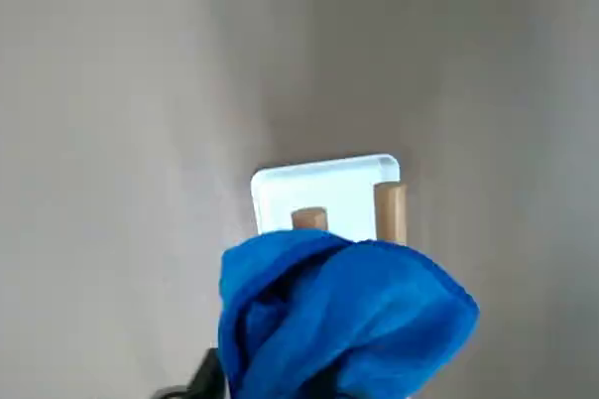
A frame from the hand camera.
Prompt: Which way and how far, on each of its three axes, should the hand travel to reach the rag at (334, 342) in mm? No need to be exact.
Response: To get to the rag at (334, 342): 23 mm right, 20 mm up and 23 mm back.

